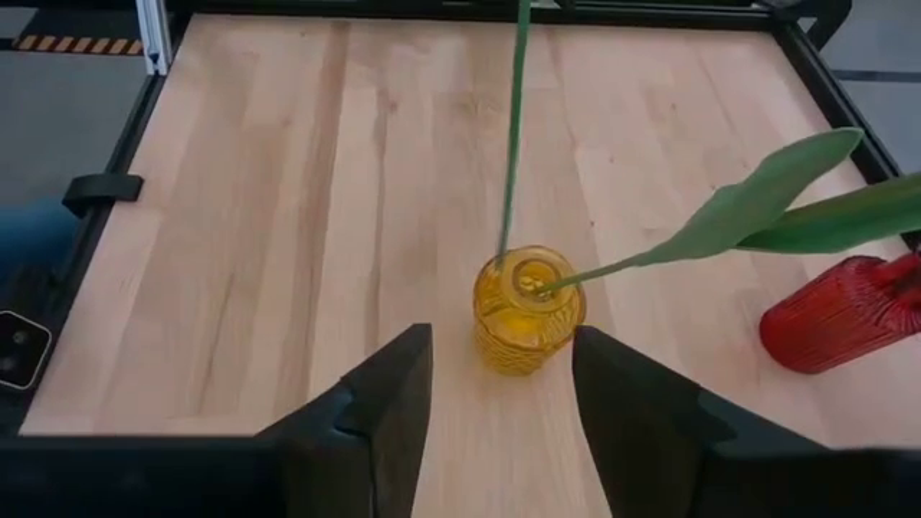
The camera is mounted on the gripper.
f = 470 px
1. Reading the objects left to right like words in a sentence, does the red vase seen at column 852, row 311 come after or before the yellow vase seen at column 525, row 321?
after
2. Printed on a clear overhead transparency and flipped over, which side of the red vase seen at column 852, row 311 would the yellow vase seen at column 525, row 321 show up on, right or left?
right
